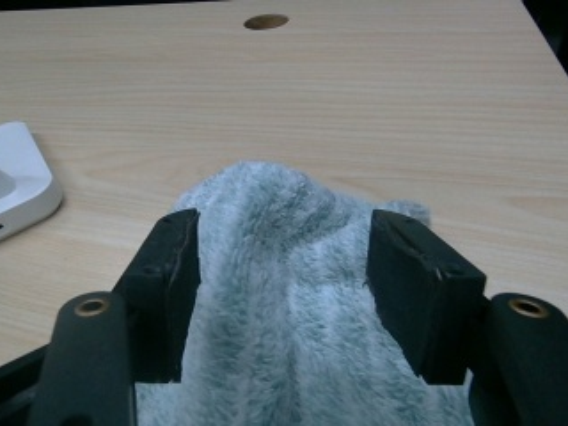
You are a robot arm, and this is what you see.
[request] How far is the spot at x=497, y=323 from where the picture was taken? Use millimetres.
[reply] around 65 mm
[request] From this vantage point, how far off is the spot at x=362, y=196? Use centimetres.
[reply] around 21.0 cm
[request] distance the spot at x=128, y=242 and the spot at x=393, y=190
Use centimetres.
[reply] around 14.3 cm
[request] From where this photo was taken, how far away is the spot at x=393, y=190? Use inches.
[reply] around 8.4 in
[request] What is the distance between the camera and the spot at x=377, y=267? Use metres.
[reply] around 0.094 m
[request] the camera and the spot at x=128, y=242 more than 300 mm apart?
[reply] no
